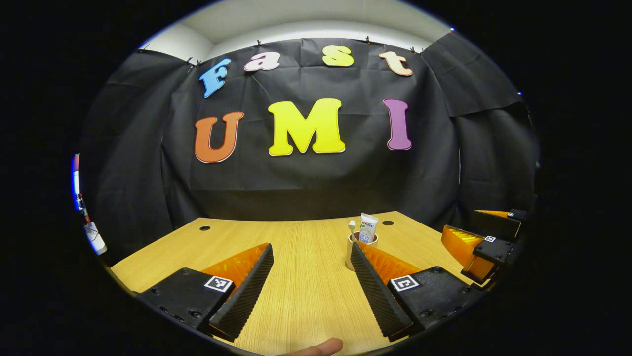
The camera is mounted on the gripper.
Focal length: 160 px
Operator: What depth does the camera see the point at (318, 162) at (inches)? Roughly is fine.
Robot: Approx. 23 in.
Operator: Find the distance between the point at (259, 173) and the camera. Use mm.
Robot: Approx. 589 mm.
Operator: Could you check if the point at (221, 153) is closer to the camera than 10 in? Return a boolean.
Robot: False
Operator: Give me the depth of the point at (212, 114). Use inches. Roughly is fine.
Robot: Approx. 21 in.
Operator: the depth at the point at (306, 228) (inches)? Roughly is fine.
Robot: Approx. 22 in.
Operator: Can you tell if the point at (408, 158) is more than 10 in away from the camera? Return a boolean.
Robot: True
